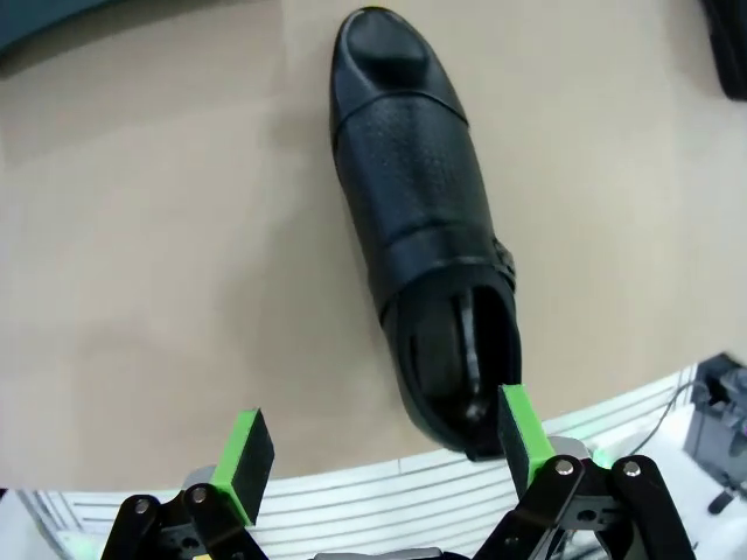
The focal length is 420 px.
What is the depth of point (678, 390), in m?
0.576
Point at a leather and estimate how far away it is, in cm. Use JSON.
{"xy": [441, 282], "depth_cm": 19.4}
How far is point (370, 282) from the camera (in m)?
0.225
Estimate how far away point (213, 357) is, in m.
0.275
